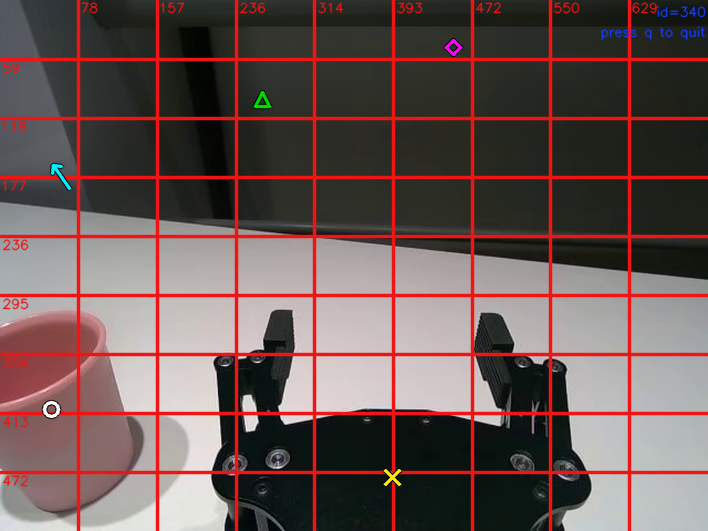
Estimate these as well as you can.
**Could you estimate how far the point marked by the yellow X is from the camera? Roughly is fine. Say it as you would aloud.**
ten centimetres

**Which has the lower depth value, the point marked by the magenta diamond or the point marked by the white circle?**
the point marked by the white circle

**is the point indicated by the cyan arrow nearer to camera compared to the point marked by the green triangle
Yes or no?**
yes

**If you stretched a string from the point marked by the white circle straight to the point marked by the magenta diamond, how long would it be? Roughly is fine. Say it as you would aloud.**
eighty-two centimetres

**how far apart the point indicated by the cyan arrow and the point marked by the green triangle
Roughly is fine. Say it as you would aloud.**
forty-one centimetres

